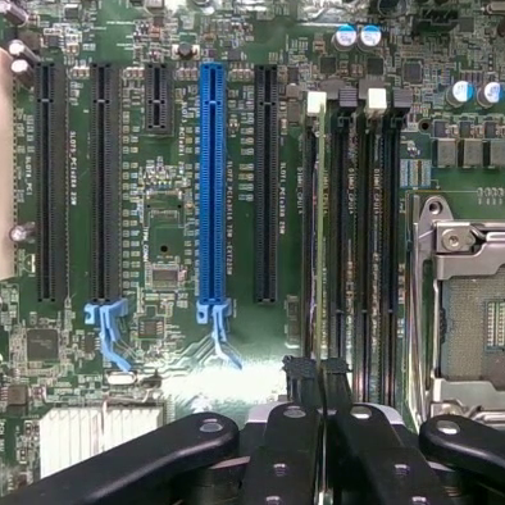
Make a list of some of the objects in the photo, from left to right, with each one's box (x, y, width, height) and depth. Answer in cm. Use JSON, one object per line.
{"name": "white plastic connector", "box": [38, 406, 126, 72], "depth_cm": 18.9}
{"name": "white plastic connector", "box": [306, 91, 21, 26], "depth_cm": 18.0}
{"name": "white plastic connector", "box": [365, 88, 22, 30], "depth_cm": 18.1}

